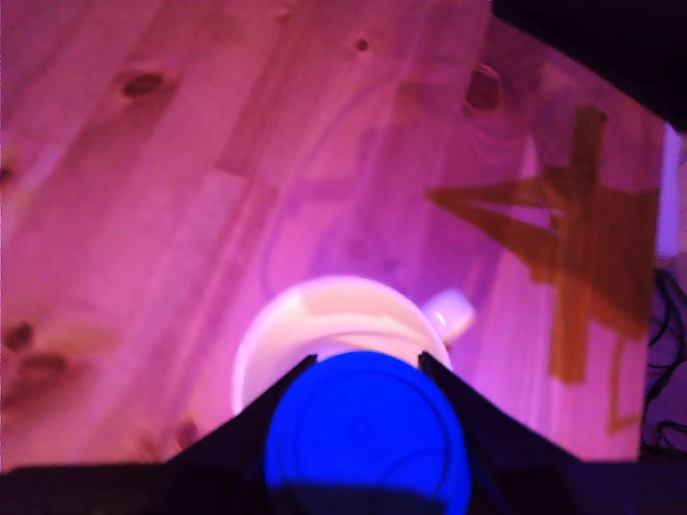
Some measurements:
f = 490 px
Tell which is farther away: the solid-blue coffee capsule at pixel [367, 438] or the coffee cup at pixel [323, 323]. coffee cup
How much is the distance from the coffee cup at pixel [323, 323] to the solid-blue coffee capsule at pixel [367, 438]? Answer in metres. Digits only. 0.136
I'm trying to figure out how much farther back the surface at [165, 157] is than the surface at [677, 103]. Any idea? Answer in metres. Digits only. 0.144
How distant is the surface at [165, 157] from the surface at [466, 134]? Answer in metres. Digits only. 0.193
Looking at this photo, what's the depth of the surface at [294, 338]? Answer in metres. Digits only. 0.214
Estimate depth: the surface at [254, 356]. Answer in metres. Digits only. 0.188
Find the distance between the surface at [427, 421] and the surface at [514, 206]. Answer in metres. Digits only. 0.242
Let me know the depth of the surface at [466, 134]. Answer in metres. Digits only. 0.319
